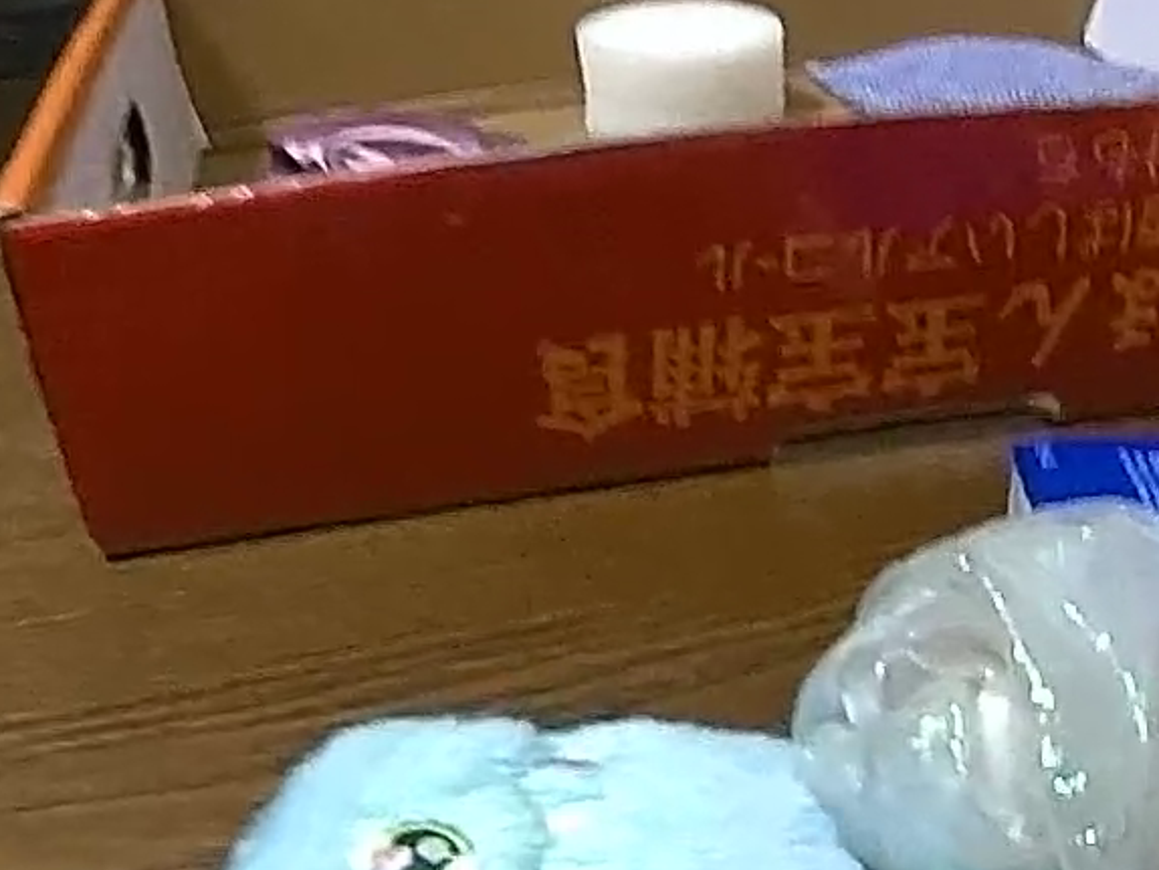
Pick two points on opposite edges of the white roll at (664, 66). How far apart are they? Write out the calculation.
Real size: about 5.9 cm
Edge pixels: (578, 75), (783, 55)
Apparent size = sqrt((783 - 578)^2 + (75 - 55)^2) = 206 px
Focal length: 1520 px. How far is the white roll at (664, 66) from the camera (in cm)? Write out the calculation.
Distance from the camera = focal length * real size / apparent size = 1520 * 5.9 / 206 = 43.5 cm
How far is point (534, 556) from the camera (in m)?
0.271
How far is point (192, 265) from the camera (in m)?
0.246
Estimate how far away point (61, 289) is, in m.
0.247
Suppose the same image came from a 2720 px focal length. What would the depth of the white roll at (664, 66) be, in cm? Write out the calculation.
Distance from the camera = focal length * real size / apparent size = 2720 * 5.9 / 206 = 77.9 cm
